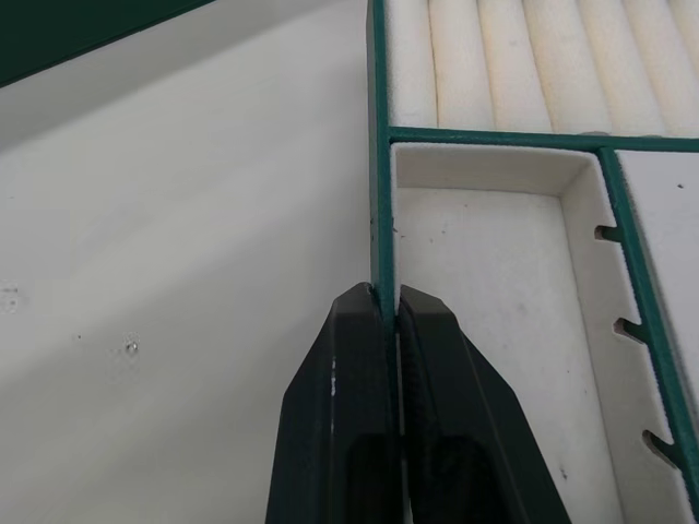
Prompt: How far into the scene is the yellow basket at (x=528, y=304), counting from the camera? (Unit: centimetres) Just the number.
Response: yellow basket not found

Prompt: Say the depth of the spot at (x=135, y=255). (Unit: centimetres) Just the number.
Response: 13.0

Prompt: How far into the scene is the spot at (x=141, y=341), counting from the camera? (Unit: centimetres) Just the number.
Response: 12.0

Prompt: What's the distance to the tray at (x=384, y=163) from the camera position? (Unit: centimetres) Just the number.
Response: 10.2

